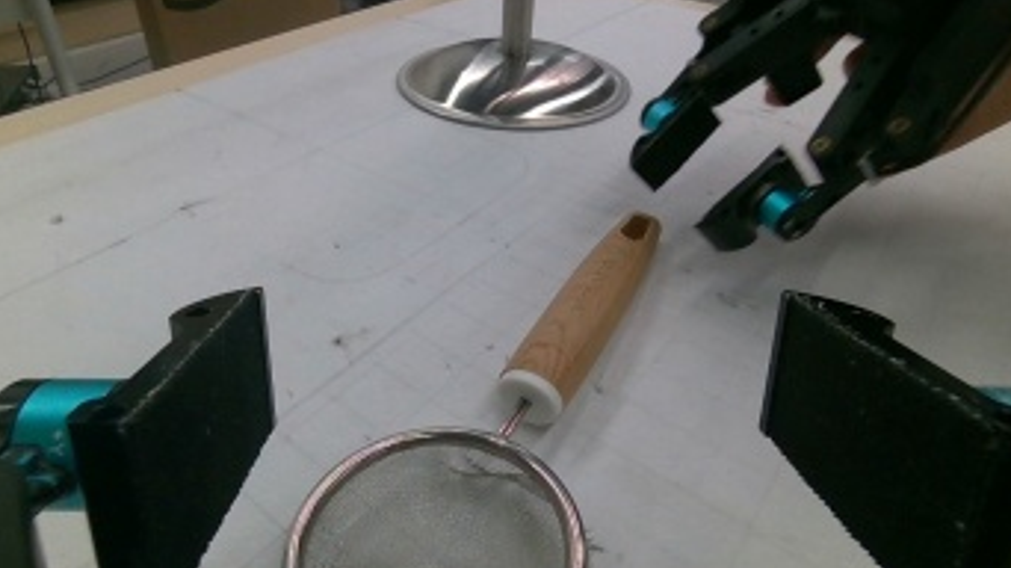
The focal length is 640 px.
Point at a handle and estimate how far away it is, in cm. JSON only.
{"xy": [563, 344], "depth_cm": 19.6}
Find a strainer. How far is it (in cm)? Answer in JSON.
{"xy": [436, 551], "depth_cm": 16.4}
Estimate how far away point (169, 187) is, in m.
0.305
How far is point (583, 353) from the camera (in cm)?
19.8
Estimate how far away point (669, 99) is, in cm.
26.4
